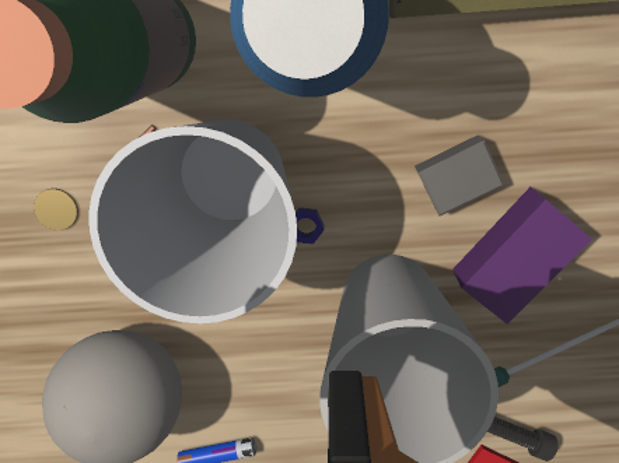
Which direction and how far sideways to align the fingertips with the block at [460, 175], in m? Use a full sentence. To line the gripper up with the block at [460, 175], it needs to move 0.10 meters to the right.
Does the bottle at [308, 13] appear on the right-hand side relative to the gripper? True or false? true
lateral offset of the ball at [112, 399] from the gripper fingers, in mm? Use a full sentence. Seen from the wrist camera, the ball at [112, 399] is offset from the fingertips by 57 millimeters to the left.
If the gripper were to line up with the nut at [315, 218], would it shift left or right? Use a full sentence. In the photo, the nut at [315, 218] is found to the right of the gripper.
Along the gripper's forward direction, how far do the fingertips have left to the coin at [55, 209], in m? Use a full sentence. The forward distance from the fingertips along the approach axis to the coin at [55, 209] is 0.20 meters.
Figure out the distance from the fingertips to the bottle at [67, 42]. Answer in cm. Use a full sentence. The distance from the fingertips to the bottle at [67, 42] is 11 centimeters.
